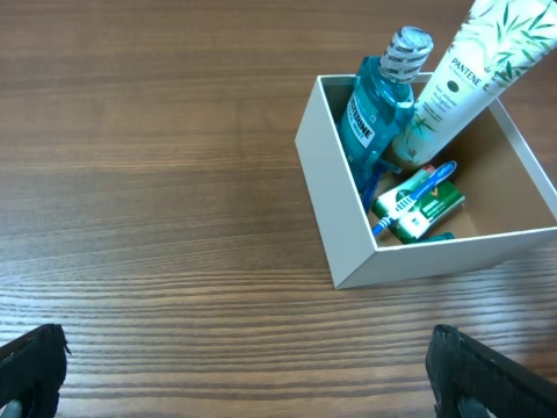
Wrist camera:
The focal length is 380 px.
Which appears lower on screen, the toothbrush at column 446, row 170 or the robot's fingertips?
the robot's fingertips
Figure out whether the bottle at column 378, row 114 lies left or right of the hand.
right
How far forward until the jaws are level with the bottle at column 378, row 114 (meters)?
about 0.260 m
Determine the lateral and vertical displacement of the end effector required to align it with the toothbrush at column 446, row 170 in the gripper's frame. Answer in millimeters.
213 mm right; 67 mm down
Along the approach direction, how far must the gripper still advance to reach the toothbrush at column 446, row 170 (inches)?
about 12.3 in
